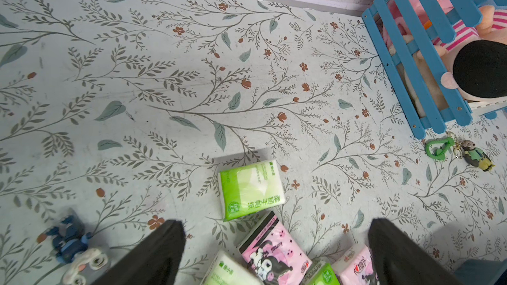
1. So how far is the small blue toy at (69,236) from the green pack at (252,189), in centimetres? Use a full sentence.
The segment joining the small blue toy at (69,236) and the green pack at (252,189) has a length of 17.3 centimetres.
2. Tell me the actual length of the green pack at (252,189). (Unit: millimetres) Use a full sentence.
Based on the photo, the length of the green pack at (252,189) is estimated at 76 millimetres.
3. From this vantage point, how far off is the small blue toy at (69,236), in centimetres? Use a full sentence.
Measured from the camera, the small blue toy at (69,236) is 19.2 centimetres away.
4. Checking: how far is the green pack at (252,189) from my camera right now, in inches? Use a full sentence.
Relative to the camera, the green pack at (252,189) sits at a depth of 10.0 inches.
